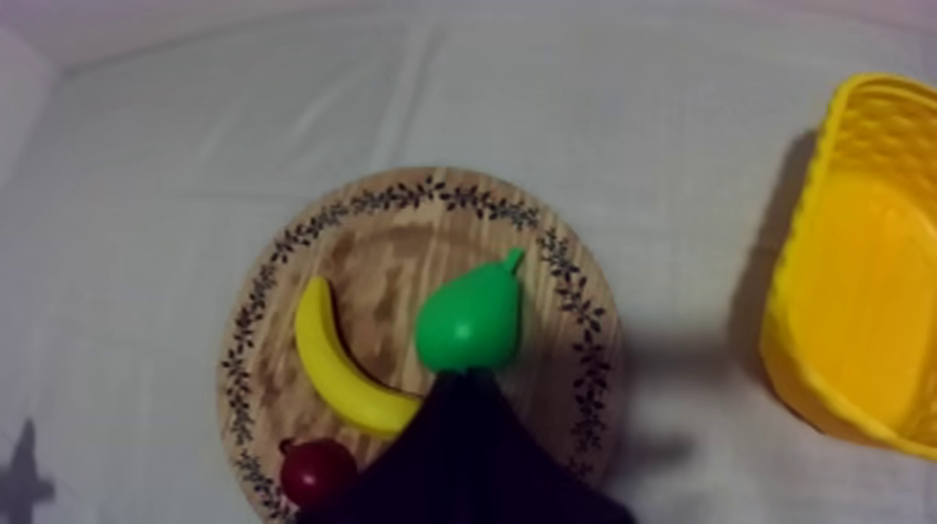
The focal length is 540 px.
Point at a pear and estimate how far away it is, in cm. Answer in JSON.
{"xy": [470, 314], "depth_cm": 31.4}
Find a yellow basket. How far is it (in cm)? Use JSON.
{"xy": [851, 314], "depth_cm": 31.2}
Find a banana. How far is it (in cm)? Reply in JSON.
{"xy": [372, 406], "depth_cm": 32.7}
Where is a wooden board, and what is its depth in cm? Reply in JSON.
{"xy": [417, 222], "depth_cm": 39.7}
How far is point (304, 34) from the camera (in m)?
0.515
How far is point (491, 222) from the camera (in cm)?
38.0
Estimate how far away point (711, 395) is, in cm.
31.9
